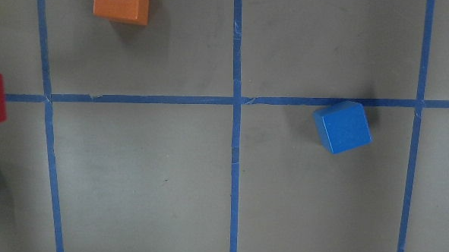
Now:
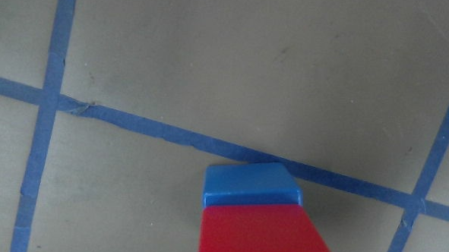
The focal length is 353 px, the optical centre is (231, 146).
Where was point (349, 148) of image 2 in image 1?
[378, 85]
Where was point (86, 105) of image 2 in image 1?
[254, 98]
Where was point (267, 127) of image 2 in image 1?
[336, 86]
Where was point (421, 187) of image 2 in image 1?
[420, 94]
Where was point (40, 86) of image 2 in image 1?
[232, 96]
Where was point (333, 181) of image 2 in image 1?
[375, 103]
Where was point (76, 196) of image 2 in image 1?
[256, 142]
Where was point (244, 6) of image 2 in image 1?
[313, 35]
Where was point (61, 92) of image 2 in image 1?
[241, 95]
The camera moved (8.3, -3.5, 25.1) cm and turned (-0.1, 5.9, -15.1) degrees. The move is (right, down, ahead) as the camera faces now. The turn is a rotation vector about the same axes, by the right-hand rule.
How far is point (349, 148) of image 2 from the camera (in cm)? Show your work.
Match in image 1: (378, 85)
Lens distortion: small
Without the rotation = (378, 85) rotated by (0.1, -5.9, 15.1) degrees = (348, 121)
Disparity in y = 121 - 148 = -27 px
Pixels from centre = 121 - 146 = -25 px
Depth = (focal length * move down - pixels from centre * move ahead) / disparity = (353 * (-3.5) - (-25) * 25.1) / (-27) = (-1235.5 - (-627.5)) / (-27) = -608 / (-27) = 22.5 cm
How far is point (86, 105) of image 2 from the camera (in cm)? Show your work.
Match in image 1: (254, 98)
Lens distortion: small
Without the rotation = (254, 98) rotated by (0.1, -5.9, 15.1) degrees = (230, 100)
Disparity in x = 230 - 86 = 144 px
Pixels from centre = 230 - 231 = -1 px
Depth = (focal length * move right - pixels from centre * move ahead) / disparity = (353 * 8.3 - (-1) * 25.1) / 144 = (2929.9 - (-25.1)) / 144 = 2955 / 144 = 20.5 cm
